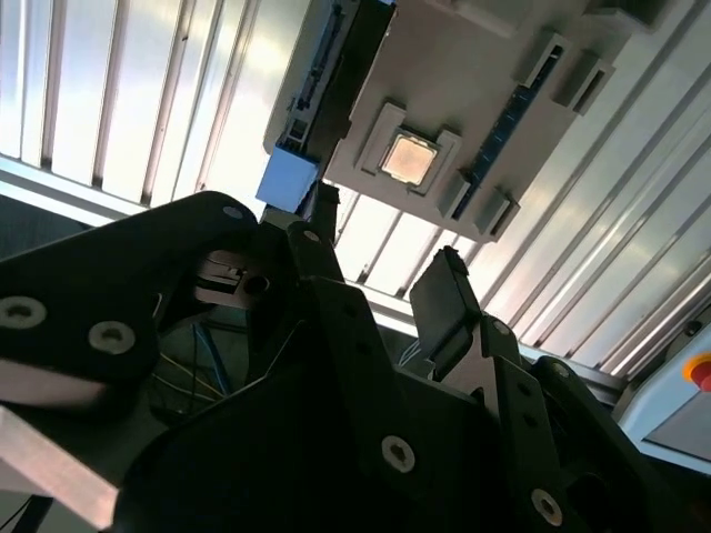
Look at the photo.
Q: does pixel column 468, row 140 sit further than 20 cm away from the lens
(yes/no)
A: Yes
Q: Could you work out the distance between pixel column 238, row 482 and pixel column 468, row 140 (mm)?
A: I get 320 mm.
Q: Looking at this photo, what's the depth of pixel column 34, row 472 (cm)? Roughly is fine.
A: 6 cm or so.
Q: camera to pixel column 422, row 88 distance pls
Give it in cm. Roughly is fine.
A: Estimated at 32 cm.
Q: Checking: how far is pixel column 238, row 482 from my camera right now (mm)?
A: Maybe 61 mm.
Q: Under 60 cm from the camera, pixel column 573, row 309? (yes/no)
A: Yes
